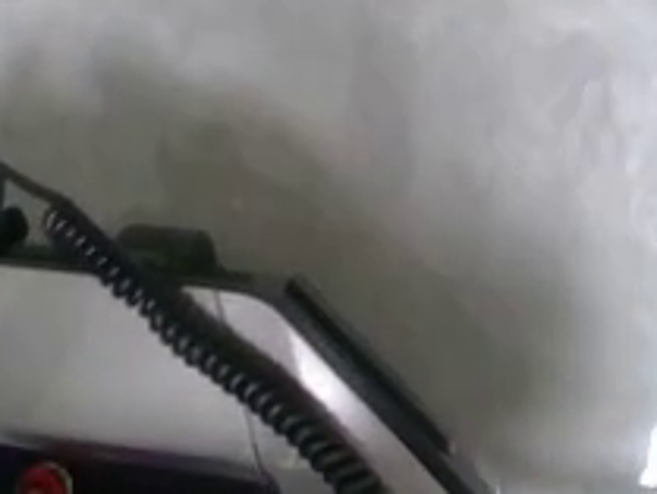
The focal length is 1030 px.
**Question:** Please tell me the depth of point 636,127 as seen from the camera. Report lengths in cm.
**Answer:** Its depth is about 70.5 cm.

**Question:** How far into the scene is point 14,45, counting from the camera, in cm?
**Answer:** It's about 76.5 cm away.

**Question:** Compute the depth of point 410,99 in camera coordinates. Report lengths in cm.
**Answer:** It's roughly 72.4 cm from the lens.

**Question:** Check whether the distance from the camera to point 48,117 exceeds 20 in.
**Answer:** Yep

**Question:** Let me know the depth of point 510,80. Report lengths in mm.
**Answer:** About 711 mm.

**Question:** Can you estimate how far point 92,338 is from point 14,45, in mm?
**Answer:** They're about 338 mm apart.

